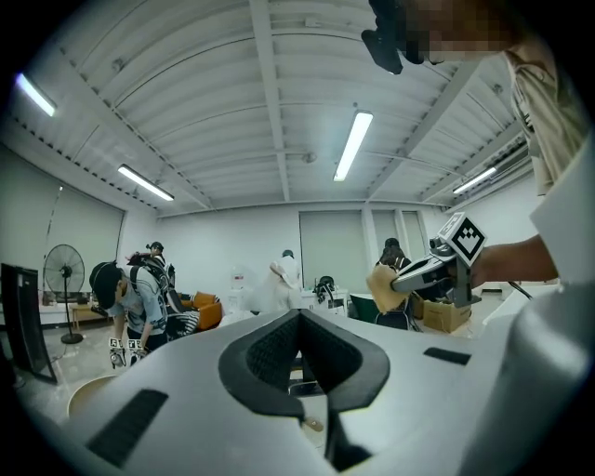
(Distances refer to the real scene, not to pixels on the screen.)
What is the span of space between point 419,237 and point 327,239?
2762mm

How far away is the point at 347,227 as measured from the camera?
3264 millimetres

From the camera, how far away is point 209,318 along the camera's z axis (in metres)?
2.26

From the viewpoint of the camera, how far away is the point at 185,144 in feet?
4.67

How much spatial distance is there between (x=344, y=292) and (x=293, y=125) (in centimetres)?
267.1

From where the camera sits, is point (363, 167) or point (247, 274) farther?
point (247, 274)

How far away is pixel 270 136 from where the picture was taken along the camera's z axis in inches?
62.53

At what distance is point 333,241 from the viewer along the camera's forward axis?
10.454 feet

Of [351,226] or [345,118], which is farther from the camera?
[351,226]

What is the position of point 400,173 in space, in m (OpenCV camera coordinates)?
(2.089, -1.363, 2.324)

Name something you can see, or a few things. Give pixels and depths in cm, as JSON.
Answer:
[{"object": "sponge", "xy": [381, 288], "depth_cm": 25.1}]

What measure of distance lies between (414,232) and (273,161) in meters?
3.98

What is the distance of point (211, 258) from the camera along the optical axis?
2952 millimetres

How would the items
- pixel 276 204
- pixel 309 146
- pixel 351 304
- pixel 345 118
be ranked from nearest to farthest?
1. pixel 345 118
2. pixel 309 146
3. pixel 351 304
4. pixel 276 204

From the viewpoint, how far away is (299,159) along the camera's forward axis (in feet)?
6.78

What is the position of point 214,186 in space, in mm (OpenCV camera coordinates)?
(-1700, -1104, 2526)

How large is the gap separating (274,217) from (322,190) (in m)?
1.24

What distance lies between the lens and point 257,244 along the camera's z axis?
3.05m
